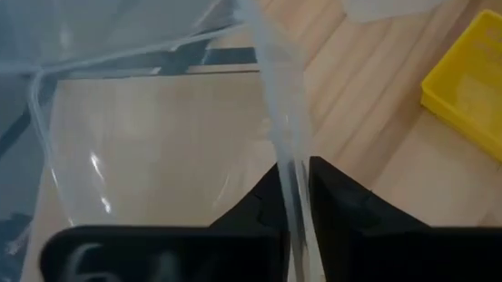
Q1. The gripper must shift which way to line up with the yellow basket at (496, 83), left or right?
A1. Right

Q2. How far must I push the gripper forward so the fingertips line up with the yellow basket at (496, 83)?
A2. Around 23.4 centimetres

